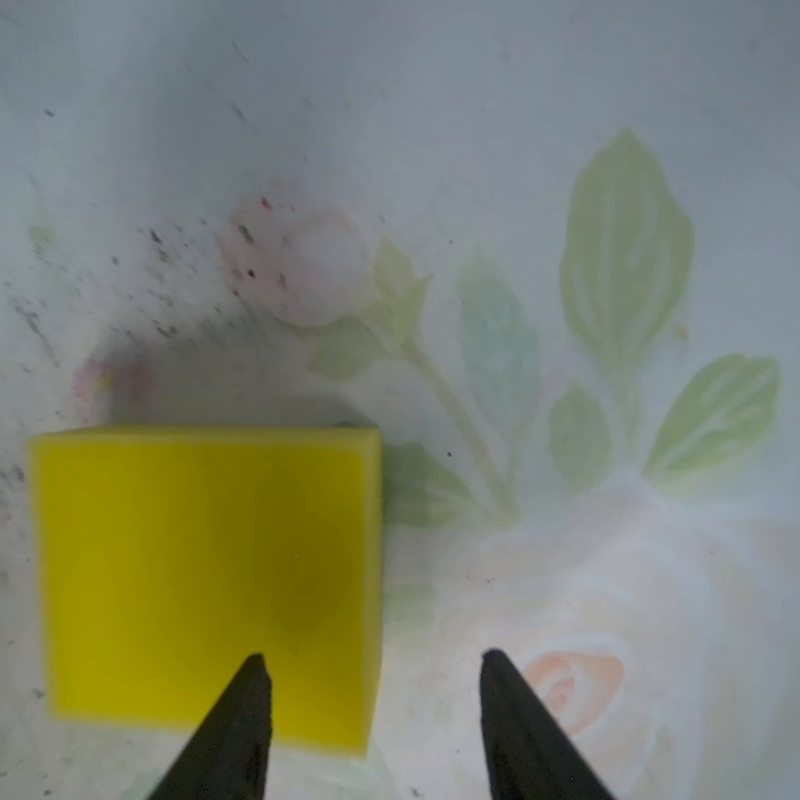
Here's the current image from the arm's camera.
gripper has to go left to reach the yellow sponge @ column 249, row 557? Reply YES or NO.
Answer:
YES
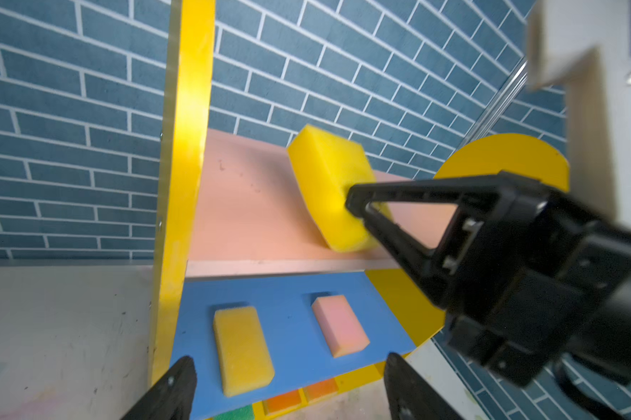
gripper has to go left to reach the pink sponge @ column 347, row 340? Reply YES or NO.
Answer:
NO
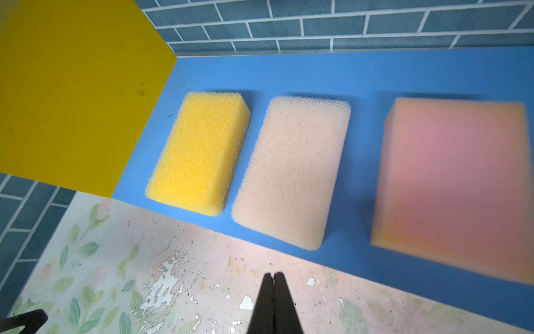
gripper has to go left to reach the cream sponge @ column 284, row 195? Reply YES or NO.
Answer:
NO
